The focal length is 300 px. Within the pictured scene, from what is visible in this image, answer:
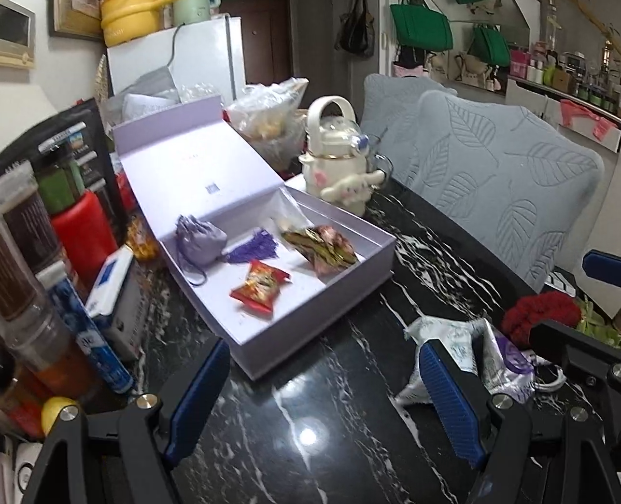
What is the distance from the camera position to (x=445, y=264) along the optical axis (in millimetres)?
388

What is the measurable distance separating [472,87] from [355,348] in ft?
8.017

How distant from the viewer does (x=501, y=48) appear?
1605 mm

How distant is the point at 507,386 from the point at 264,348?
0.748ft

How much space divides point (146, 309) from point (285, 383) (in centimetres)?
20.9

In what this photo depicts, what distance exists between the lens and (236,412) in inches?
9.45

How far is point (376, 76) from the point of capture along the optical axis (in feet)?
3.144

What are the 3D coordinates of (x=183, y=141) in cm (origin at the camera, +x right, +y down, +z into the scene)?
(-23.4, -20.3, 48.2)

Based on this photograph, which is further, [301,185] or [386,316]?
[301,185]

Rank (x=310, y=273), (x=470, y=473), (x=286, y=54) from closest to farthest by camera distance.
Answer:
(x=470, y=473) → (x=310, y=273) → (x=286, y=54)

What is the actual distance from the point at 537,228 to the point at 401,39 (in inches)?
68.51

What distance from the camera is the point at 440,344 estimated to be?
0.338 ft

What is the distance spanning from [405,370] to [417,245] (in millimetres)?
215

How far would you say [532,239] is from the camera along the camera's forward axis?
424 mm

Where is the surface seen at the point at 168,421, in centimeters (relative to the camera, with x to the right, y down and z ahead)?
(-3.9, 4.6, 6.4)

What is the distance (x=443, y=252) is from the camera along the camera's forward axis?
40.9cm

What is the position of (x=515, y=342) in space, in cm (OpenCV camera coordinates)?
(22.0, 9.6, 25.2)

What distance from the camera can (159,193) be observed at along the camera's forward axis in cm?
40.7

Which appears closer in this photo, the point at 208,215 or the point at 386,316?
the point at 386,316

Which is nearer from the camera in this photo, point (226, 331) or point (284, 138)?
point (226, 331)

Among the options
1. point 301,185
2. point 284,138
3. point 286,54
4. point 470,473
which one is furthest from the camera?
point 286,54

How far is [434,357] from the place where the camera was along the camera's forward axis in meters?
0.097

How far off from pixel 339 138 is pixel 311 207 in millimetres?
115
